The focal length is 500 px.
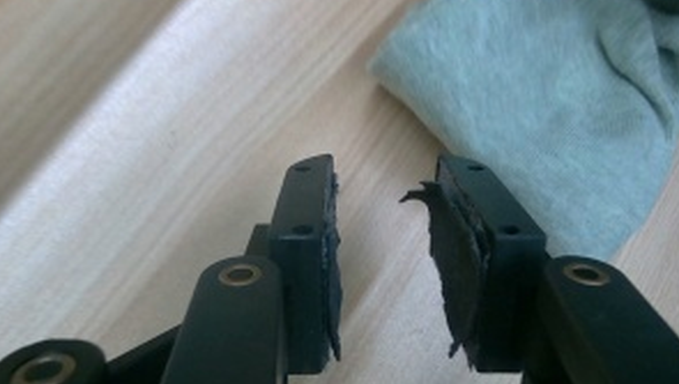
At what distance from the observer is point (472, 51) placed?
0.399 feet

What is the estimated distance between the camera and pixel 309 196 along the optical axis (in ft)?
0.301

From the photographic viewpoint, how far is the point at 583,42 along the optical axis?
0.128 m

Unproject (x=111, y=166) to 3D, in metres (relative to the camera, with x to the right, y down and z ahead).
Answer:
(-0.056, -0.006, 0.124)

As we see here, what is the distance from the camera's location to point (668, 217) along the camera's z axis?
14.9 cm

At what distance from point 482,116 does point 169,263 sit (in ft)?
0.265

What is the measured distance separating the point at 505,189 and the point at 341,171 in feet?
0.177

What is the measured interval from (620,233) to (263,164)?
0.086m

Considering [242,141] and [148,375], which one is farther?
[242,141]

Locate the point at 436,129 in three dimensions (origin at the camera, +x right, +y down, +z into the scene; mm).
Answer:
(21, -14, 111)

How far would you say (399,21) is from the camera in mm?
145

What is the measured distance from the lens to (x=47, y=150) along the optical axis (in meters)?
0.122

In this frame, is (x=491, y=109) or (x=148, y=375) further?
(x=491, y=109)

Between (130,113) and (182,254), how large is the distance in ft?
0.125

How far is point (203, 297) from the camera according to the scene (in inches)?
2.76

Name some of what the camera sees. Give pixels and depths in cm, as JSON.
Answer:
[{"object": "cloth", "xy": [553, 77], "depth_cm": 12.6}]

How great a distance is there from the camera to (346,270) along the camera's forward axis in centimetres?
12.9

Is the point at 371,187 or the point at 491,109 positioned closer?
the point at 491,109
